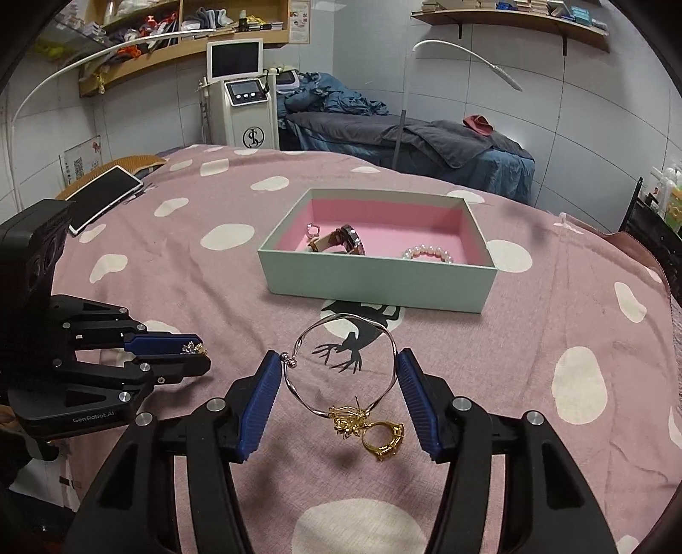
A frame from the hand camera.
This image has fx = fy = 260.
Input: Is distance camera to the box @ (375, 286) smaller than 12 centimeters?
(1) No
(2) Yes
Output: 1
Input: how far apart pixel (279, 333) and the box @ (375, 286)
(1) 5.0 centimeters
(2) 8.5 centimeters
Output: 2
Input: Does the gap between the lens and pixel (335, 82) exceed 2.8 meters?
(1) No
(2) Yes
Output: 1
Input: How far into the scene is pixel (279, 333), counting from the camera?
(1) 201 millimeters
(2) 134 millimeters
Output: 1
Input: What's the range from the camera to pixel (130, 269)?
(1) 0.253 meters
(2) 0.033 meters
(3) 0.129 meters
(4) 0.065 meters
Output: 1
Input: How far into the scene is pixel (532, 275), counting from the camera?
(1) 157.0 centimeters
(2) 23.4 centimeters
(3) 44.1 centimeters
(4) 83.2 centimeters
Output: 2
